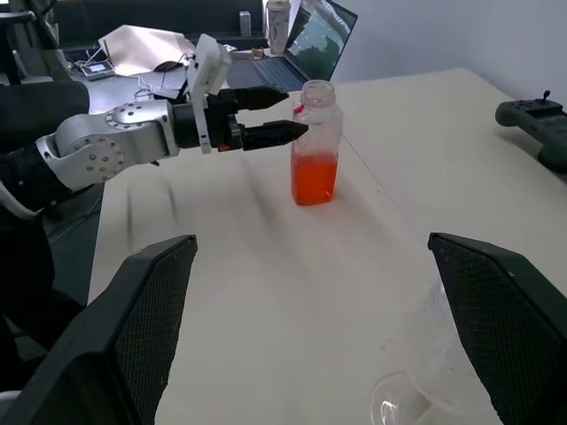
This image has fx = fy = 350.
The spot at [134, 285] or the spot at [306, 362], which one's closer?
the spot at [134, 285]
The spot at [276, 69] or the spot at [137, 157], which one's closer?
the spot at [137, 157]
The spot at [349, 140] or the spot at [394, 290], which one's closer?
the spot at [394, 290]
